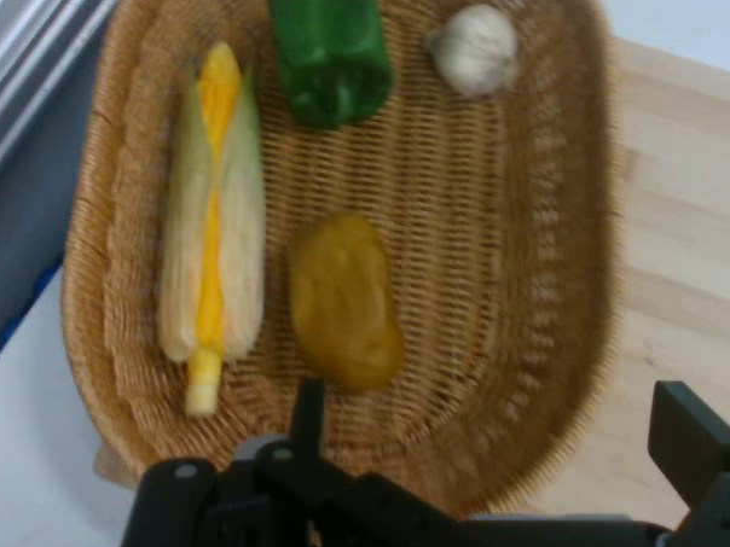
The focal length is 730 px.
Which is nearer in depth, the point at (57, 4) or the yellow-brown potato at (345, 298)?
the yellow-brown potato at (345, 298)
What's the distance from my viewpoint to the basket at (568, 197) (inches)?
15.0 in
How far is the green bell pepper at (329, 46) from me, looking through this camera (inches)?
15.1 in
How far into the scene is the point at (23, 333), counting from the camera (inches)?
16.3 in
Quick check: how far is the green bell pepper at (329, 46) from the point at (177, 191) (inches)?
4.3 in
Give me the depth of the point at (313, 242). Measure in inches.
14.6 in
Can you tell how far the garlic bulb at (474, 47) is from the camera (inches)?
15.8 in
